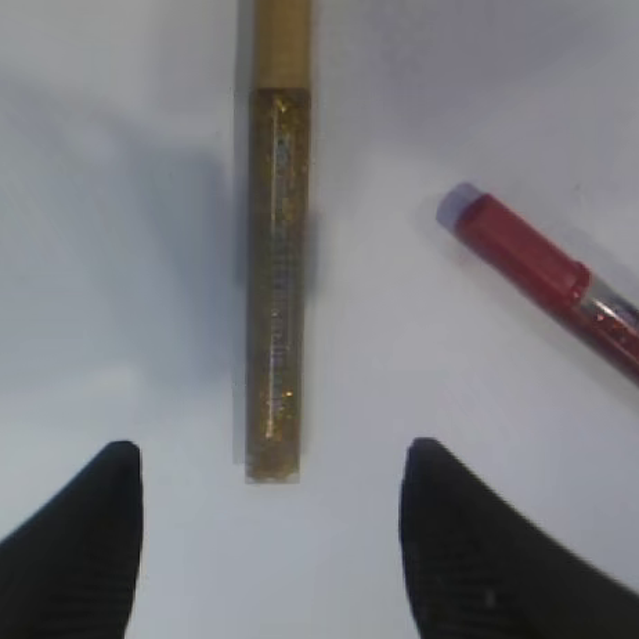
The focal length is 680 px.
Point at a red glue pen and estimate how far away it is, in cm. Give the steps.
Location: (556, 281)
Edge pixels: (565, 326), (601, 280)
Size in pixels = sqrt((601 - 565)^2 + (326 - 280)^2) = 58 px
Actual size: about 1.4 cm
Depth = focal length * actual size / size in pixels = 680 * 1.4 / 58 = 16.4 cm
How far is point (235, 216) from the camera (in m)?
0.164
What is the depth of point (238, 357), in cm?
17.3
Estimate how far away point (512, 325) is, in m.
0.175
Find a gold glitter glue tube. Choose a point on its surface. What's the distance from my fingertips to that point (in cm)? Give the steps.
Where the fingertips would meet: pixel (273, 487), depth: about 12.0 cm
Gold glitter glue tube: pixel (282, 32), depth: about 14.4 cm
Forward = object depth - fingertip depth = 14.4 - 12.0 = 2.4 cm
Right of the fingertips: about 0.2 cm
Down from the fingertips: about -9.0 cm
Straight-line distance = sqrt(forward^2 + right^2 + down^2) = sqrt(2.4^2 + 0.2^2 + (-9.0)^2) = 9.3 cm
